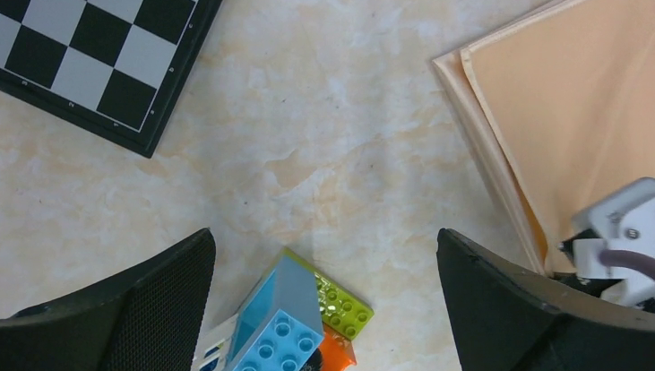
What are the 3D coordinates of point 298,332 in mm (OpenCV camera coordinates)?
(-16, 82, 216)

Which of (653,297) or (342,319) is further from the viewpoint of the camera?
(342,319)

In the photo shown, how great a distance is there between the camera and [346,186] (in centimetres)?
33.0

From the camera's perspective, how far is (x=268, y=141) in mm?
322

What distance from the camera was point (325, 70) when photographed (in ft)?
1.05

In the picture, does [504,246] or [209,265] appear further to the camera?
[504,246]

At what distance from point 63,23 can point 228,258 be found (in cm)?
21.7

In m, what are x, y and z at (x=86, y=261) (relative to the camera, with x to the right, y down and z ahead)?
(-0.202, 0.063, 0.320)

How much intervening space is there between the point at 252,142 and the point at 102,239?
14.9cm

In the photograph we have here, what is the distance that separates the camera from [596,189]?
1.130ft

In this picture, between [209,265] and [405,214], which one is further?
[405,214]

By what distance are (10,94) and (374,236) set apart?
0.996ft

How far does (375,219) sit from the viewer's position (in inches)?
13.15

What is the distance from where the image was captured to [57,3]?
0.921ft

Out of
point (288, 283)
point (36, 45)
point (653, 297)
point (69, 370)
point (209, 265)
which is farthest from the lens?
point (36, 45)

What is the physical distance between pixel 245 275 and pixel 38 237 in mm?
174

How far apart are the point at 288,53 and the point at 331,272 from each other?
0.616ft

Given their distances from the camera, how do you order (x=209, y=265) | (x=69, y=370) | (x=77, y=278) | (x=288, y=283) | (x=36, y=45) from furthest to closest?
(x=77, y=278) → (x=36, y=45) → (x=288, y=283) → (x=209, y=265) → (x=69, y=370)

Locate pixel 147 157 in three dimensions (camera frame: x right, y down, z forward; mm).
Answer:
(-140, -22, 300)

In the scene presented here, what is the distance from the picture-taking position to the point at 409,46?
322 millimetres

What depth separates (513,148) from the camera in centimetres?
33.6

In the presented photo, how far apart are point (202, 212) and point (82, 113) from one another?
0.384 feet

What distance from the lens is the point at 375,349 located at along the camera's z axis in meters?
0.34
